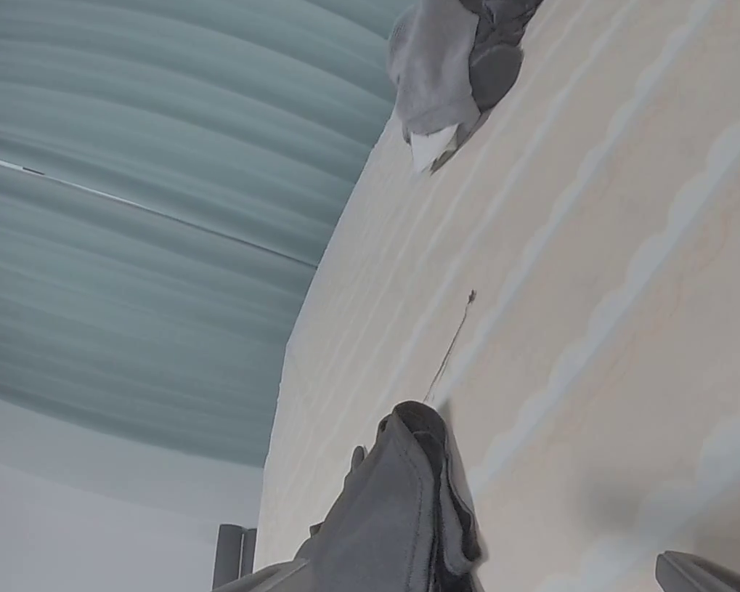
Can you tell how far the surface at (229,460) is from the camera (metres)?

I'd estimate 2.498 metres.

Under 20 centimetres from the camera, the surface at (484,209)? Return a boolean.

false

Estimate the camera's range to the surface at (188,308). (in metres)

1.894 metres or so.

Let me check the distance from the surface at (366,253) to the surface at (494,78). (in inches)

The distance is about 14.7 inches.

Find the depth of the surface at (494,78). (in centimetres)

It's 33.5 centimetres away.

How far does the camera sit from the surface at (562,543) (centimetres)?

Somewhere near 10.9 centimetres.

